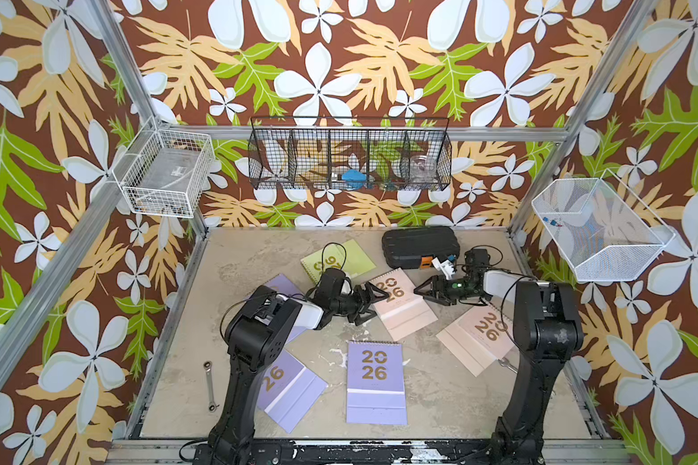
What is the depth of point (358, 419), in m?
0.811
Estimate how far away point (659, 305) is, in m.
0.684
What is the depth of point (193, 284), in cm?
107.9
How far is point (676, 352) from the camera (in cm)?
64.6
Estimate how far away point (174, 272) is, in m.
1.091
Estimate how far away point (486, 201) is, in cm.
116.3
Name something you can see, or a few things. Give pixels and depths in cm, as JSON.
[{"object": "small silver wrench", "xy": [207, 365], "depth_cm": 90.2}]
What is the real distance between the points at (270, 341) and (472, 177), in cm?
88.8
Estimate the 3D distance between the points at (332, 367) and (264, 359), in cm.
37.9
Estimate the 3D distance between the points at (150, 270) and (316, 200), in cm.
57.3
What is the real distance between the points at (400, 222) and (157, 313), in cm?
88.7
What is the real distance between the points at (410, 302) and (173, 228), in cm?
80.8
